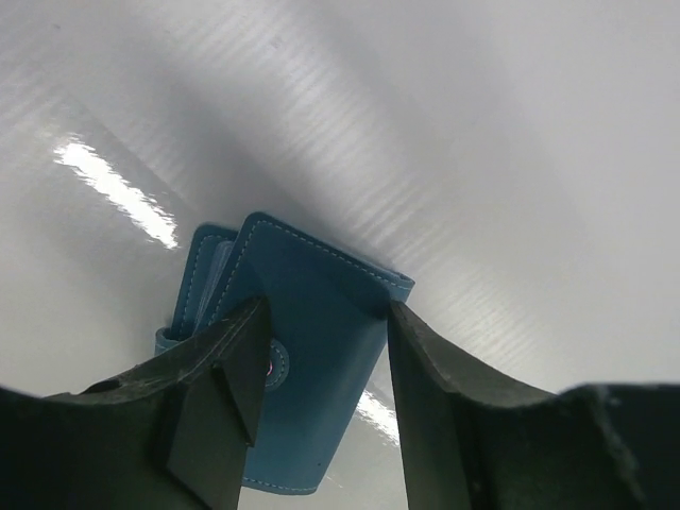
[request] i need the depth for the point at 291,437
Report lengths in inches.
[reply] Approximately 6.6 inches.
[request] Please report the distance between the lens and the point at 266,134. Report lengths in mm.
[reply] 139 millimetres or so.
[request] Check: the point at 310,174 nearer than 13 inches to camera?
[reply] Yes.
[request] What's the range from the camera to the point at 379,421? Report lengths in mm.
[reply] I'd estimate 189 millimetres.
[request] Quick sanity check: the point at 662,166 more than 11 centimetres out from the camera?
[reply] Yes.
